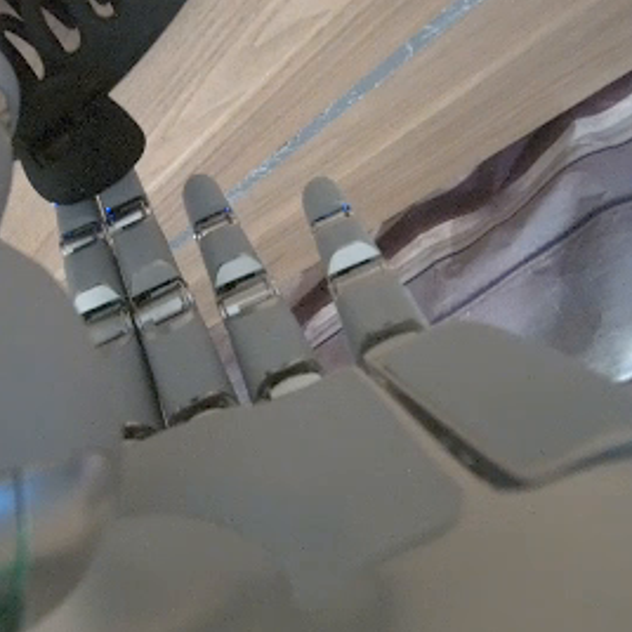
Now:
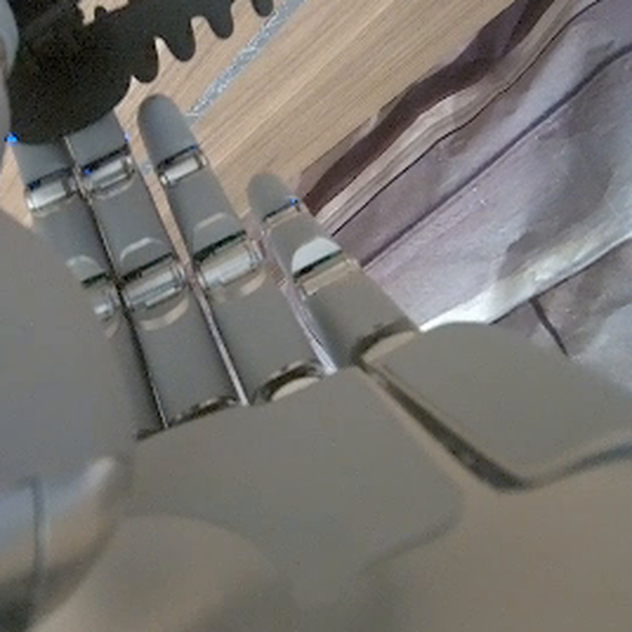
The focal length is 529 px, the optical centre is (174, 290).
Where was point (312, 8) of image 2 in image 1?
[322, 140]
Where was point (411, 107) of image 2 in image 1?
[411, 226]
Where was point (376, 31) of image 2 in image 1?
[381, 160]
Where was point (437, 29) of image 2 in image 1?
[439, 161]
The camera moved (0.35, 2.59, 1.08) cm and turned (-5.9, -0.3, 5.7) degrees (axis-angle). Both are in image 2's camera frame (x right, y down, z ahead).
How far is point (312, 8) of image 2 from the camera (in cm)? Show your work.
Match in image 1: (322, 140)
Lens distortion: small, but non-square pixels can throw off triangulation
Depth ≈ 34.7 cm
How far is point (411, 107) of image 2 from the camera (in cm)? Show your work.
Match in image 1: (411, 226)
Lens distortion: small, but non-square pixels can throw off triangulation
Depth ≈ 52.8 cm
